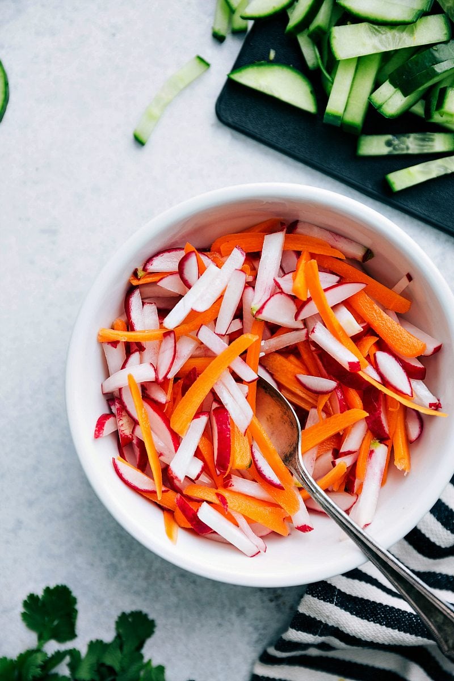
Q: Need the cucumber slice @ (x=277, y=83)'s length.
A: 4.3 cm
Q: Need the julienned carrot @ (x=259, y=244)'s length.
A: 5.7 cm
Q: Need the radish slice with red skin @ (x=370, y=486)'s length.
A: 3.7 cm
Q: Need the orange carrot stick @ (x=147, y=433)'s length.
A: 5.3 cm
